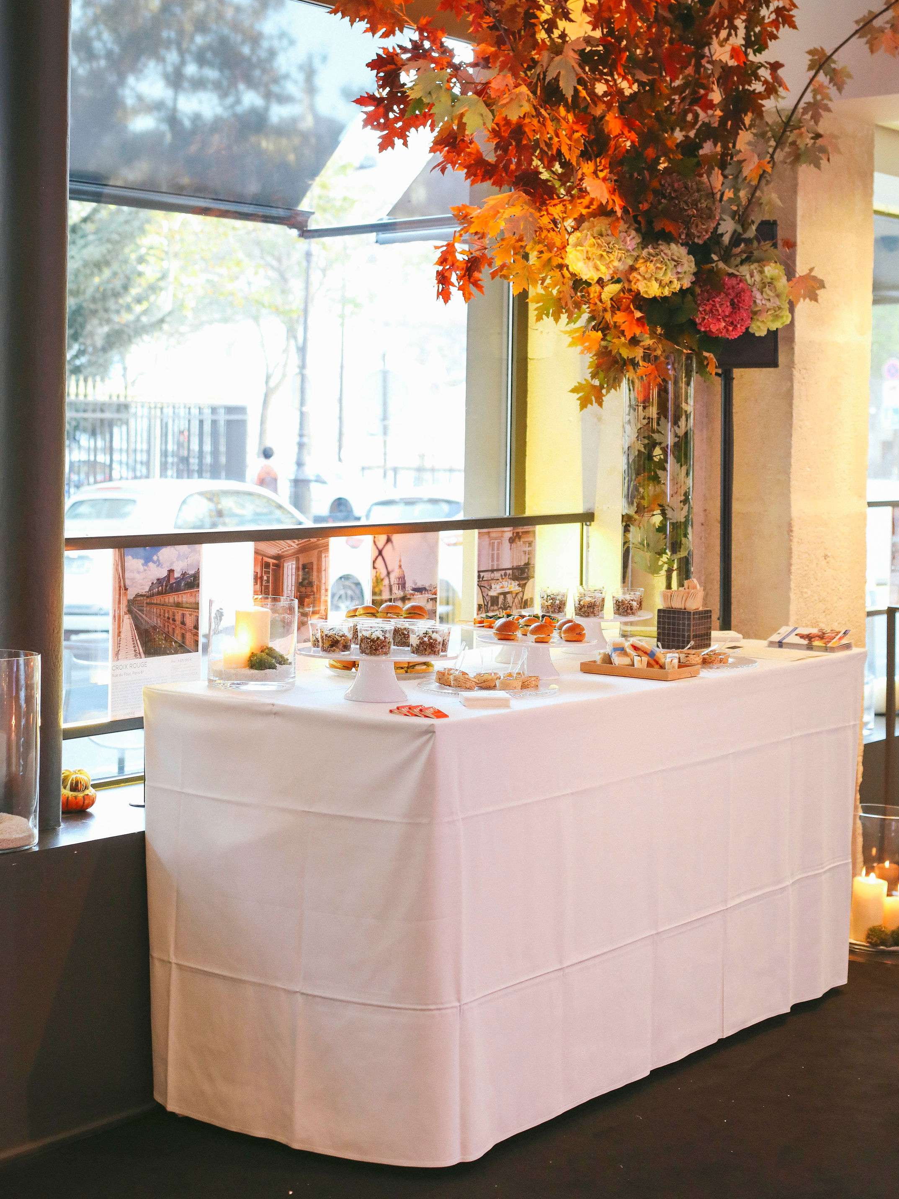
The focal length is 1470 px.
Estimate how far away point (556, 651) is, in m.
3.18
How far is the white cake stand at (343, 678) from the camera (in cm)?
290.0
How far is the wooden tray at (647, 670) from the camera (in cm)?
329.9
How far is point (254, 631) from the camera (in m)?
3.02
